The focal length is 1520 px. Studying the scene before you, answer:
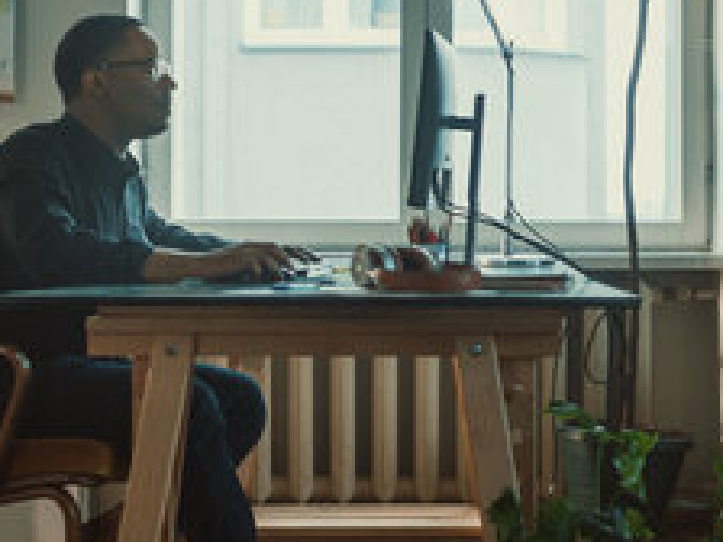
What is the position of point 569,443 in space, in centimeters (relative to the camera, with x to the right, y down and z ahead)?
(51, 42, 373)

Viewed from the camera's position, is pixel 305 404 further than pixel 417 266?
Yes

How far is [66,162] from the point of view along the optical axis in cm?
299

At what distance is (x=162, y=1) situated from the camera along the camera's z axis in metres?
4.35

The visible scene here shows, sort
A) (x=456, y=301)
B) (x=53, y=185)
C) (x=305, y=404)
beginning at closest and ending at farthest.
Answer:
(x=456, y=301)
(x=53, y=185)
(x=305, y=404)

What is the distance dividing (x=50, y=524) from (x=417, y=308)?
78.3 inches

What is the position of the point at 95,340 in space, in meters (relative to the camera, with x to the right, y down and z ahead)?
(-0.40, 0.10, 2.31)

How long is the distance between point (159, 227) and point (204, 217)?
0.94 metres

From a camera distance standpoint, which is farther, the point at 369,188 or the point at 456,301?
the point at 369,188

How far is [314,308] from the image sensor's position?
2.22 metres

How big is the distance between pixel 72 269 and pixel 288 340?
61cm

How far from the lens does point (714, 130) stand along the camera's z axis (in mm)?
4292

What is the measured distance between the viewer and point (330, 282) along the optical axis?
103 inches

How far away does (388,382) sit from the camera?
13.7ft

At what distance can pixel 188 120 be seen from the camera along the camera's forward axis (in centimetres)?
441

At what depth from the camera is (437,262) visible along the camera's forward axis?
2.41 m

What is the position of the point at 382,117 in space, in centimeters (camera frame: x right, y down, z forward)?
(6, -44, 439)

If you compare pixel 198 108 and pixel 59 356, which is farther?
pixel 198 108

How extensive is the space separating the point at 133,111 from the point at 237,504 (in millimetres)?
913

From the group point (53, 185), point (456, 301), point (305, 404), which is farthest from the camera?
point (305, 404)

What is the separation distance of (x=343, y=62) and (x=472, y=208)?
212 centimetres

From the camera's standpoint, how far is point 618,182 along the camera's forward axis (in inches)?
172

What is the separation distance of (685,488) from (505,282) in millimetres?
1966
